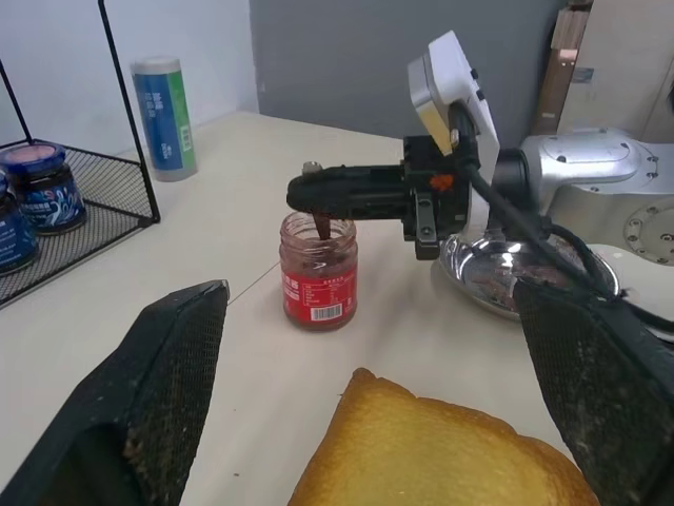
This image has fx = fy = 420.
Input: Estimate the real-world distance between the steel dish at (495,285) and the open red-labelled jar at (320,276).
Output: Roughly 15.0 cm
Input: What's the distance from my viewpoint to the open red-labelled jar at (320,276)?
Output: Roughly 29.4 cm
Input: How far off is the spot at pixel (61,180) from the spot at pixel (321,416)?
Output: Roughly 34.5 cm
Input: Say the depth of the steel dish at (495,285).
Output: Roughly 34.1 cm
